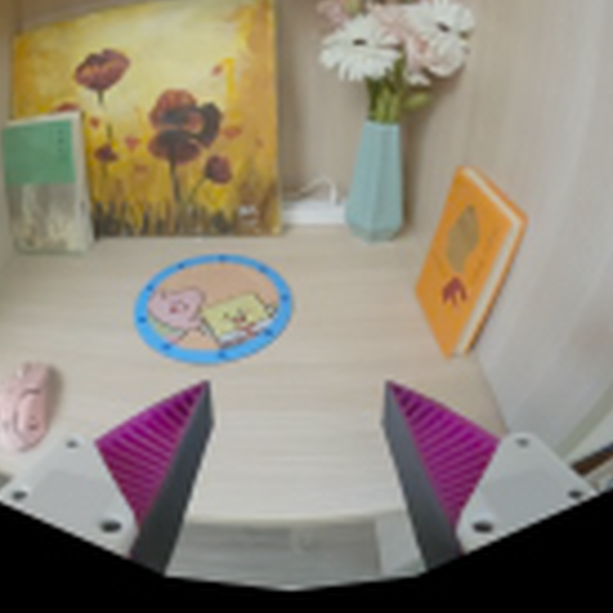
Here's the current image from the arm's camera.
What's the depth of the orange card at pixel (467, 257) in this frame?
The depth is 416 millimetres.
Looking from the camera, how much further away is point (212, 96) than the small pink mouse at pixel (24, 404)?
Point (212, 96) is 187 millimetres farther back.
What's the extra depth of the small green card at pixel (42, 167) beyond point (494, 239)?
Roughly 148 millimetres farther from the camera.
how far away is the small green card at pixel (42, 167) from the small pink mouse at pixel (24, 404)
My estimate is 409 millimetres.
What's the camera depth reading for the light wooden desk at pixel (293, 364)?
458 millimetres.
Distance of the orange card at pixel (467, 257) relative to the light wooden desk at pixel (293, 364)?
Best guess: 235 millimetres.
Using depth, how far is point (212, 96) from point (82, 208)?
Somewhere around 289 millimetres.
